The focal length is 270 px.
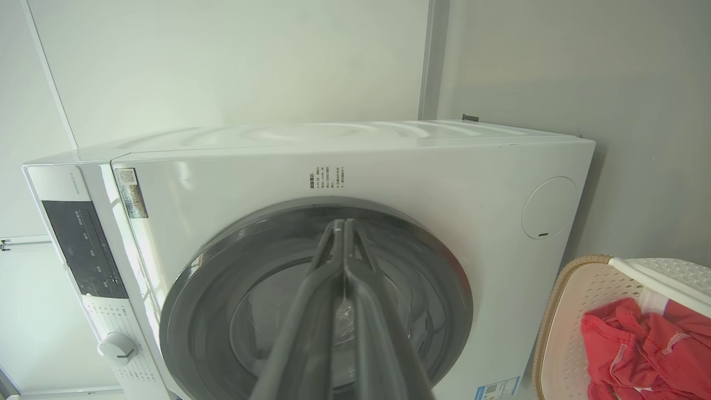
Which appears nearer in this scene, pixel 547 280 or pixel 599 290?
pixel 599 290

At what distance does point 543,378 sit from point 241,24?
112.7 cm

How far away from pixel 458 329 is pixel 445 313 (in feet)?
0.158

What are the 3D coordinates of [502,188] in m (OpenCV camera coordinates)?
(0.236, -0.053, 0.434)

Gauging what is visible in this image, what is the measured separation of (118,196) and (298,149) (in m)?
0.265

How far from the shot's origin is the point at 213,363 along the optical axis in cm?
44.6

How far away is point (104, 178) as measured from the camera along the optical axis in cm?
38.5

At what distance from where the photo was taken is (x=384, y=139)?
0.463 metres

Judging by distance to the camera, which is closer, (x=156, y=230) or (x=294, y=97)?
(x=156, y=230)

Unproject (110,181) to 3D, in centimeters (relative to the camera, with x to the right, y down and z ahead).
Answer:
(-35.7, -5.6, 38.4)

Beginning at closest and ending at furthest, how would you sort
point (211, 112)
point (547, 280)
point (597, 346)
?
point (597, 346)
point (547, 280)
point (211, 112)

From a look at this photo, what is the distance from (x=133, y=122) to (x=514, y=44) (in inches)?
43.86

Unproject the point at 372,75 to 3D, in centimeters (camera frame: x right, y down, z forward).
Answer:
(5.8, -49.6, 92.5)

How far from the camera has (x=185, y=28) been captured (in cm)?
77.6

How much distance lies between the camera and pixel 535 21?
0.557 m

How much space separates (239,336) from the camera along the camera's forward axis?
18.08 inches

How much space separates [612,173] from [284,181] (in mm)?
520

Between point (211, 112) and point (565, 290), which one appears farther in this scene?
point (211, 112)

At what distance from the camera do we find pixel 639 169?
1.262ft

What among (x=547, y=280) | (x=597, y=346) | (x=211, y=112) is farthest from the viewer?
(x=211, y=112)

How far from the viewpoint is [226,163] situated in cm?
36.2

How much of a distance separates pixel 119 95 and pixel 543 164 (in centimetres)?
114.2

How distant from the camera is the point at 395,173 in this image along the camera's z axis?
0.399 meters
